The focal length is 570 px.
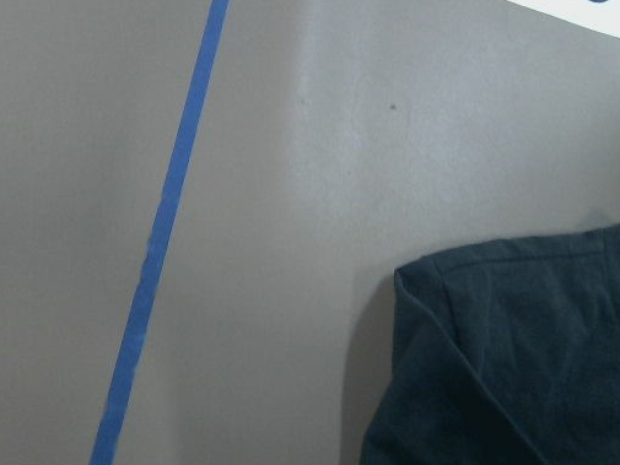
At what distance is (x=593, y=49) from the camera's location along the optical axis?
42.9cm

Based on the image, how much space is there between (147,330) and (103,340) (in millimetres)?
21

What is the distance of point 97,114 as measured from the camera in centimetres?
30.9

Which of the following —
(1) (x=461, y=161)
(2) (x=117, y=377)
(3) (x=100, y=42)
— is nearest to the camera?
(2) (x=117, y=377)

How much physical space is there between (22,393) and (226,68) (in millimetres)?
207

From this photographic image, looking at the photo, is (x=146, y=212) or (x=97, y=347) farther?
(x=146, y=212)

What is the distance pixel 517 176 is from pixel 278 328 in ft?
0.62

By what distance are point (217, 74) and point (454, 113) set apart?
15.6 centimetres

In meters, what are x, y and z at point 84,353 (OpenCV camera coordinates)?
(-0.108, 0.058, 0.272)

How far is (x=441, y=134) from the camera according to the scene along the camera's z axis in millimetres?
369

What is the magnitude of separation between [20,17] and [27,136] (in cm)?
7.4

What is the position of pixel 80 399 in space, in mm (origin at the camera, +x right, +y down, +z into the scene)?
(-107, 78, 265)

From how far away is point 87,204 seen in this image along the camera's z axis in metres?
0.29

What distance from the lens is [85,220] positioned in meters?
0.29

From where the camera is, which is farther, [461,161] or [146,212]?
[461,161]

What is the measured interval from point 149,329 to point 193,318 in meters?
0.02

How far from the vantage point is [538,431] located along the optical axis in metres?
0.32

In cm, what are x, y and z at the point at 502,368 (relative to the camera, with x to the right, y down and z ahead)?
(10.6, 7.5, 32.0)

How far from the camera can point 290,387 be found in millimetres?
294

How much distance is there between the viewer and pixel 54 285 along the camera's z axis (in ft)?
0.91

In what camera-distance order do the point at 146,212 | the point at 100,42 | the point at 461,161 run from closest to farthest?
1. the point at 146,212
2. the point at 100,42
3. the point at 461,161

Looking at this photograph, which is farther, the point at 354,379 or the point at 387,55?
the point at 387,55

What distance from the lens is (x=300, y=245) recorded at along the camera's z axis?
319 mm
